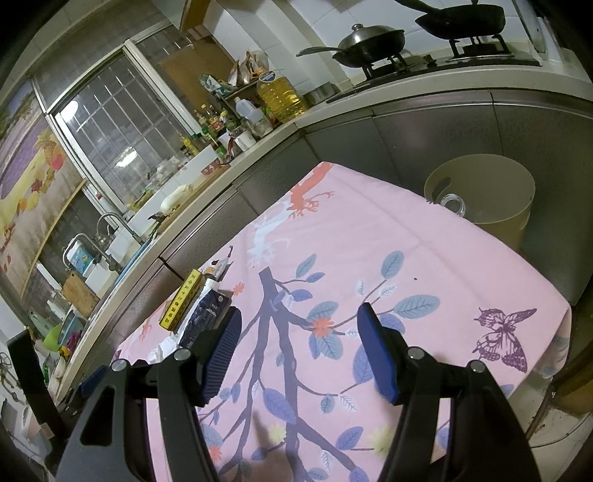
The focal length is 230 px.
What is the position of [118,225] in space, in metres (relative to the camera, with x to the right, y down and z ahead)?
(-1.082, -0.176, 1.047)

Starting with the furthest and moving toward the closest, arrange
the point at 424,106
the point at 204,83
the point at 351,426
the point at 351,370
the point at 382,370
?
the point at 204,83, the point at 424,106, the point at 351,370, the point at 351,426, the point at 382,370

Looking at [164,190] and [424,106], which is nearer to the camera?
[424,106]

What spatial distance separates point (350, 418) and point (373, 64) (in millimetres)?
952

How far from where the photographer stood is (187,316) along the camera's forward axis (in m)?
0.348

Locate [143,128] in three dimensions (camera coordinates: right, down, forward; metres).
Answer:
(-1.043, -0.850, 1.094)

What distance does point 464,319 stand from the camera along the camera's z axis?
16.8 cm

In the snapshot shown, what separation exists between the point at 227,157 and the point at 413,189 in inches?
37.35

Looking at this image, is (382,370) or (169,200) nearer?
(382,370)

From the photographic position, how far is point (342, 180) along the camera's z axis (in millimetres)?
453

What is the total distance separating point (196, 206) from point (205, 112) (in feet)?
2.685

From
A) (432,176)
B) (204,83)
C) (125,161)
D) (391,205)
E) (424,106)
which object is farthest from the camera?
(125,161)

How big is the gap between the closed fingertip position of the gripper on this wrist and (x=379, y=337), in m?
0.054

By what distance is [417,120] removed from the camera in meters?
0.470

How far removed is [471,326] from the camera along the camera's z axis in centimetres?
15.9

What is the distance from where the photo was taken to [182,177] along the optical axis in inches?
43.84

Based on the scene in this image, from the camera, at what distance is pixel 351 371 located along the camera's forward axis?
20.3 centimetres

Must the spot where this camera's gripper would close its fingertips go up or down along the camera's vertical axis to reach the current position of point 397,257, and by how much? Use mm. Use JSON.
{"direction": "up", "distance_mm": 34}

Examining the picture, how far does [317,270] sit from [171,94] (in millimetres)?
1455

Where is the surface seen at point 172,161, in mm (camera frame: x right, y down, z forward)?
(-739, -544, 1108)

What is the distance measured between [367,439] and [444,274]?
0.182 metres

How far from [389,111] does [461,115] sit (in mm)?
218

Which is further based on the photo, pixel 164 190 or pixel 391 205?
pixel 164 190

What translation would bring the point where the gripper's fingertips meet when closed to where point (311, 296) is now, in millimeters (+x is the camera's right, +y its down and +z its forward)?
(16, 19, 169)

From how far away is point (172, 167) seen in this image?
43.30 inches

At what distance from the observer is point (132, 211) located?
1.041m

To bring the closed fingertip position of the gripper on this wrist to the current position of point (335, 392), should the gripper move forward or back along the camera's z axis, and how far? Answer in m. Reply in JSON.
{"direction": "forward", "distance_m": 0.067}
